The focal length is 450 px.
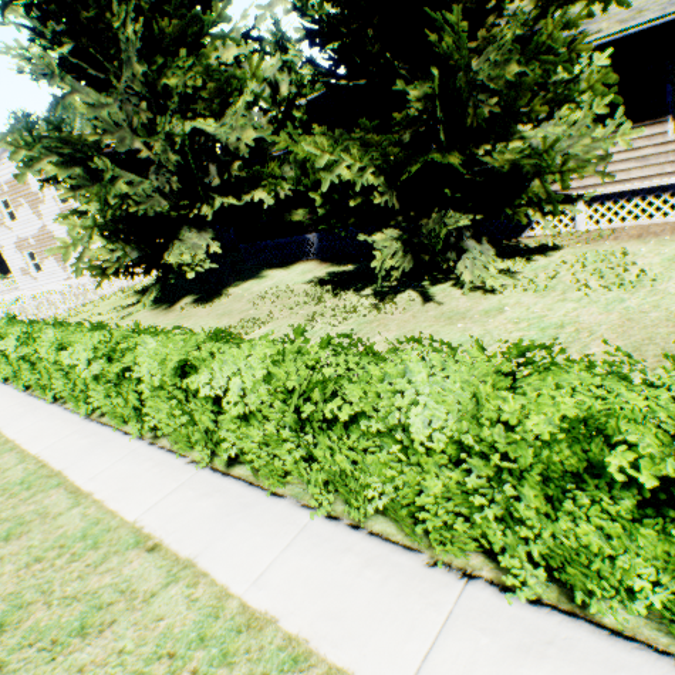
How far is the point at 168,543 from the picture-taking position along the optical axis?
17.1ft

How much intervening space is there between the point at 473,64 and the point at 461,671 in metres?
9.45

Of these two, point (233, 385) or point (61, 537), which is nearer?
point (233, 385)

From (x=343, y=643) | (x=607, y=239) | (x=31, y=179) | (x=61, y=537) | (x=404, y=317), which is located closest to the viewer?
(x=343, y=643)

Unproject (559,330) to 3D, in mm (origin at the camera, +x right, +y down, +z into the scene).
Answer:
(3723, -126, 7715)

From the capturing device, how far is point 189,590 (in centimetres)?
449

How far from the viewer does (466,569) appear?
155 inches

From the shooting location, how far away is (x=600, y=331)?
731 cm

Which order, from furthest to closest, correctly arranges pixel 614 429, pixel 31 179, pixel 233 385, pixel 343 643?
pixel 31 179, pixel 233 385, pixel 343 643, pixel 614 429

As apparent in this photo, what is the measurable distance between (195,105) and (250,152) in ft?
8.57

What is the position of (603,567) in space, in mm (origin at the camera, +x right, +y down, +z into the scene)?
(1719, 1488, 2999)

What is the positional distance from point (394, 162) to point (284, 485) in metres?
7.15

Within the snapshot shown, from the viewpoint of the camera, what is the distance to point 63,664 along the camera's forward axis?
13.4 ft

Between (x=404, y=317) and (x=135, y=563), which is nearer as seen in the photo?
(x=135, y=563)

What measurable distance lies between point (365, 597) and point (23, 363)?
11044 mm

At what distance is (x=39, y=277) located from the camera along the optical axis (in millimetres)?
30861

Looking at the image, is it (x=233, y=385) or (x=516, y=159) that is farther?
(x=516, y=159)

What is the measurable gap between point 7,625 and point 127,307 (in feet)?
57.0

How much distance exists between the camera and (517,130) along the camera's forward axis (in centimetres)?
877

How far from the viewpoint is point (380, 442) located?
4041 millimetres

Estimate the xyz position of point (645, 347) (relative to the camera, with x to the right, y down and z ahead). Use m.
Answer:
(4.39, 0.14, 6.56)

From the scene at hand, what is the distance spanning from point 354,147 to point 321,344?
5.81m

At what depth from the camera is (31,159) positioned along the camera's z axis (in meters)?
14.4
